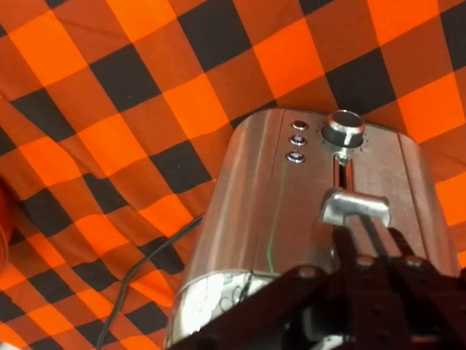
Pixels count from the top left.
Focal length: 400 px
Between the round knob at pixel (344, 128) and the lever at pixel (355, 203), the distance is 8 centimeters.
